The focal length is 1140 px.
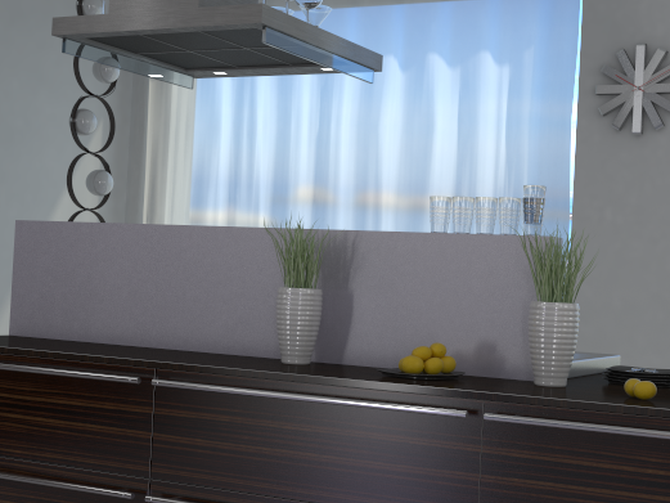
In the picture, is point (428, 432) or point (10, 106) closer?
point (428, 432)

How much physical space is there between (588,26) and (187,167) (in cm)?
291

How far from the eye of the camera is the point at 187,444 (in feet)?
11.5

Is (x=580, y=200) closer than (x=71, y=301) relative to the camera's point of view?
No

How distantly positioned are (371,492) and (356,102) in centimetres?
431

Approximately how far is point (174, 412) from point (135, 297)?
809 millimetres

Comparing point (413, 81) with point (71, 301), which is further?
point (413, 81)

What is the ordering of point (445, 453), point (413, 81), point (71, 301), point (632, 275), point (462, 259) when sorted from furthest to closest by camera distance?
point (413, 81), point (632, 275), point (71, 301), point (462, 259), point (445, 453)

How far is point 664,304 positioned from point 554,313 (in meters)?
3.07

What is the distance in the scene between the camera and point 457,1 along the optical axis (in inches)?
270

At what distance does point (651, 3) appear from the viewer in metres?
6.21

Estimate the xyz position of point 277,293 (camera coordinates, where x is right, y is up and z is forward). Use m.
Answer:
(-0.19, -0.15, 3.94)

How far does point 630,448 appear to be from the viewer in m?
2.82

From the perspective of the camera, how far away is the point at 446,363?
3397mm

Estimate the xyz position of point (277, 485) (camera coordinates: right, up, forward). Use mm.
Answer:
(-166, -681, 3341)

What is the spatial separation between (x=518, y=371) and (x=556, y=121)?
3324 millimetres

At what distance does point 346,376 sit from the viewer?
10.9 ft

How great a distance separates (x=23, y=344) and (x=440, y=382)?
63.2 inches

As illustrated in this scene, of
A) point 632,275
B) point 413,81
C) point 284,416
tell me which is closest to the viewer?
point 284,416

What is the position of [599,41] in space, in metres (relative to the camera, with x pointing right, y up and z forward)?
(1.50, 1.19, 6.35)

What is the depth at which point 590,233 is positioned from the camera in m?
6.33

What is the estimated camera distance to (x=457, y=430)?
10.0ft

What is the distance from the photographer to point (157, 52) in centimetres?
485
